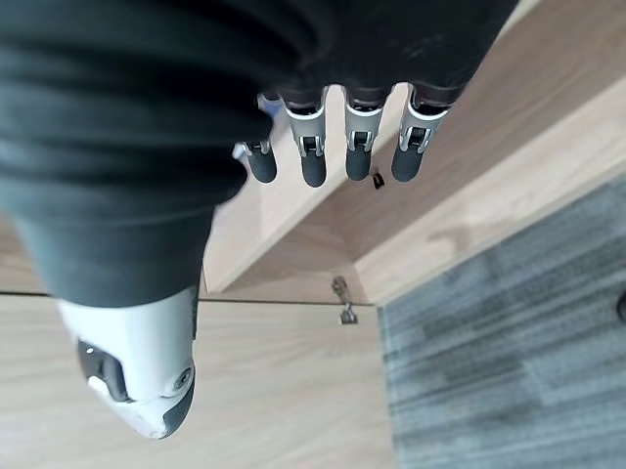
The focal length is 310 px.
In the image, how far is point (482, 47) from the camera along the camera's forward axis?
0.069 meters

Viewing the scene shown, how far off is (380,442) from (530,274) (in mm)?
421

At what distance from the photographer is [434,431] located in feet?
2.029

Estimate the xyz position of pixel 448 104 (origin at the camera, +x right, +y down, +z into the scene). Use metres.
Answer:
(0.051, -0.049, 0.105)

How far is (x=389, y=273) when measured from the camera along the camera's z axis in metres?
0.669

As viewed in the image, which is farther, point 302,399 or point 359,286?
point 359,286

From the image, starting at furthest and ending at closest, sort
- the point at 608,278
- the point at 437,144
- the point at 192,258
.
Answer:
the point at 437,144, the point at 608,278, the point at 192,258

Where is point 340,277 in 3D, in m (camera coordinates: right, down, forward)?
(0.093, 0.063, 0.655)

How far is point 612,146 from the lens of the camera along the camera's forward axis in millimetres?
451

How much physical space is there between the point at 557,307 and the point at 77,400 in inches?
26.91

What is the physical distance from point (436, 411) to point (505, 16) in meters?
0.715

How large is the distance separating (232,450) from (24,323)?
26.7 cm

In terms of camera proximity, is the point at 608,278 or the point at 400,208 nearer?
the point at 608,278

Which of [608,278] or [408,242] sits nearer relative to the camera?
[608,278]

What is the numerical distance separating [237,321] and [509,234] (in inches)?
19.40

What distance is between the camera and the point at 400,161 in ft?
0.516

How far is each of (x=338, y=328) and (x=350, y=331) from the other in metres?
0.040

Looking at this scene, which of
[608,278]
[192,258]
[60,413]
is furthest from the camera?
[608,278]

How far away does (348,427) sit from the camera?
1.794 feet

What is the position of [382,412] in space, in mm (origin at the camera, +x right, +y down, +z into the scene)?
(176, 339, 637)

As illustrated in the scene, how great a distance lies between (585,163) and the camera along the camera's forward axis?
1.550ft

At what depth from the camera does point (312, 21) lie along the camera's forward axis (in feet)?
0.173

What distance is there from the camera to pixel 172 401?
2.77 inches
